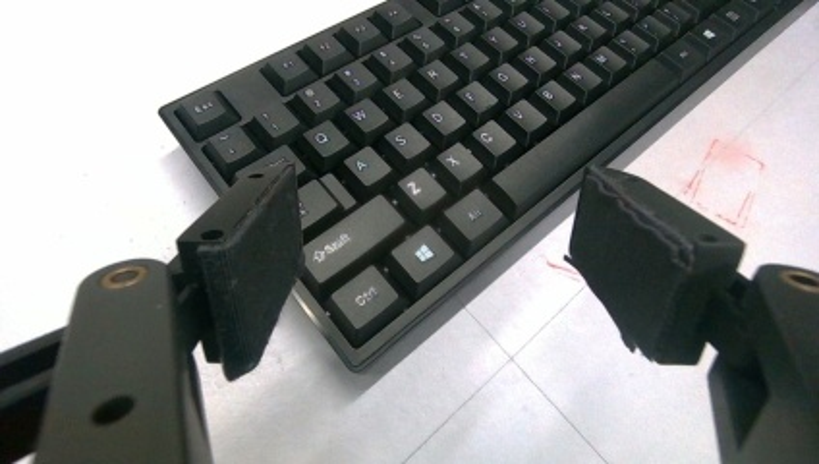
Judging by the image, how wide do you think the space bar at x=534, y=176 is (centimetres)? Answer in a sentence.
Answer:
Side to side, the width of the space bar at x=534, y=176 is about 1.7 cm.
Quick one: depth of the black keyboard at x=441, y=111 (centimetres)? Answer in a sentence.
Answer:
The black keyboard at x=441, y=111 sits 16.6 cm from the camera.
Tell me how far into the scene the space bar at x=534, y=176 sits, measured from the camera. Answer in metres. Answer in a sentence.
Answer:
The space bar at x=534, y=176 is at a depth of 0.157 m.
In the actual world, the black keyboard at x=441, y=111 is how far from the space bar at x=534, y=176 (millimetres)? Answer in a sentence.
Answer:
The actual distance between the black keyboard at x=441, y=111 and the space bar at x=534, y=176 is close to 45 mm.
